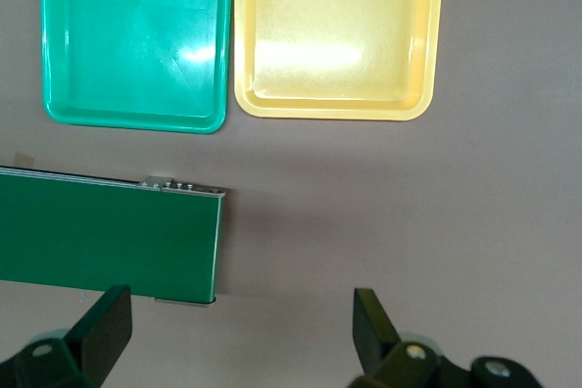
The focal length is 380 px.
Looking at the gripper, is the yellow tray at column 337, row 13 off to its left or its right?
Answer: Right.
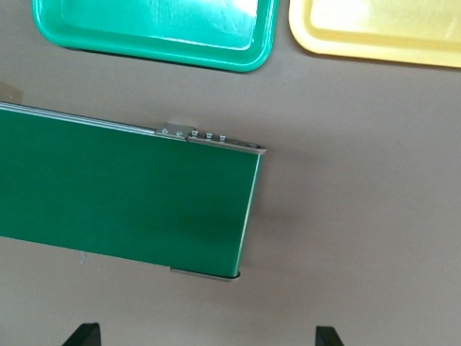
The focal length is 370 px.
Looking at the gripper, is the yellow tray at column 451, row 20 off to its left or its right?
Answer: Right.
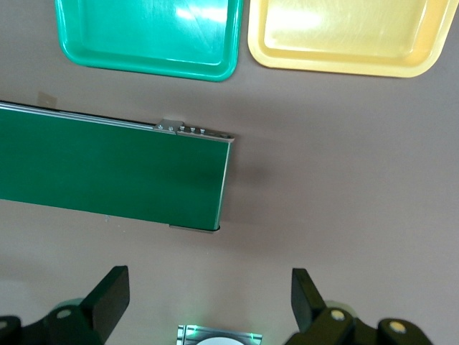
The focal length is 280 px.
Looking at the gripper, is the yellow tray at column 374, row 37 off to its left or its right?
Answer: Right.
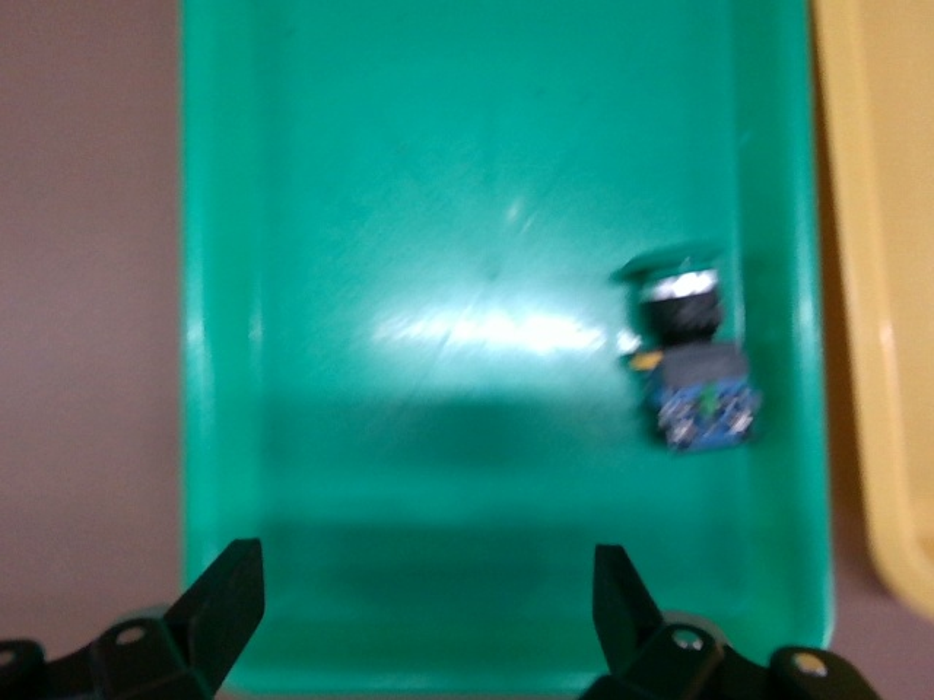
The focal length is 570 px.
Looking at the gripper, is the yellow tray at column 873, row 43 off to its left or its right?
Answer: Right.
